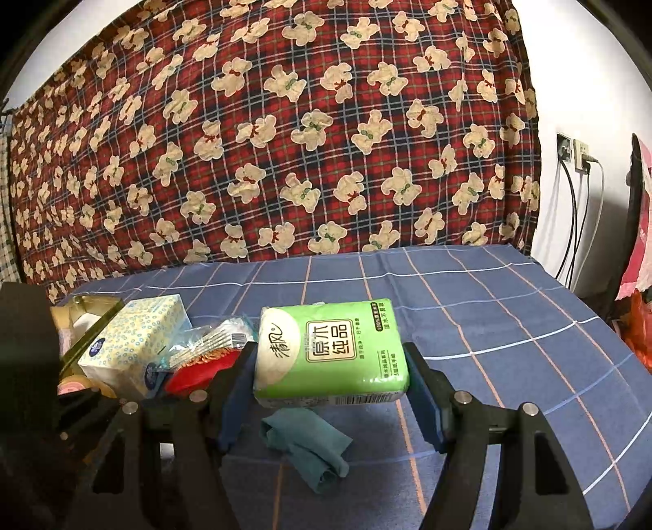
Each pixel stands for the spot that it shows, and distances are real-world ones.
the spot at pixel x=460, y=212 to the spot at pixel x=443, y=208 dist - 0.04 metres
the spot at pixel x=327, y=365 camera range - 0.10 metres
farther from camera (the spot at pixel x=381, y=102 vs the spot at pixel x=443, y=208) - The spot at pixel x=443, y=208
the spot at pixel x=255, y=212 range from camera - 0.44 metres
